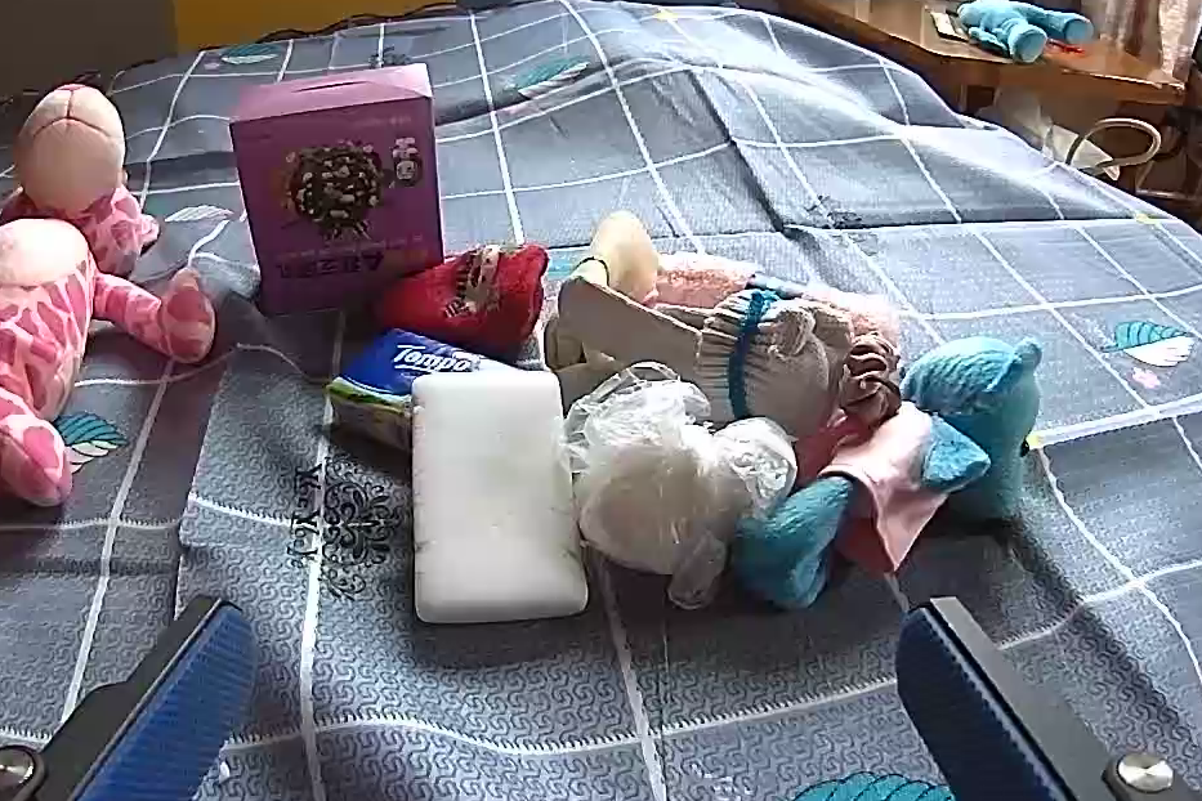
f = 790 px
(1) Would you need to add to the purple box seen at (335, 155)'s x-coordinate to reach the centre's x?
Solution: Yes.
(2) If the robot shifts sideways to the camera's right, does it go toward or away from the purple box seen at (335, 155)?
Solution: Away from.
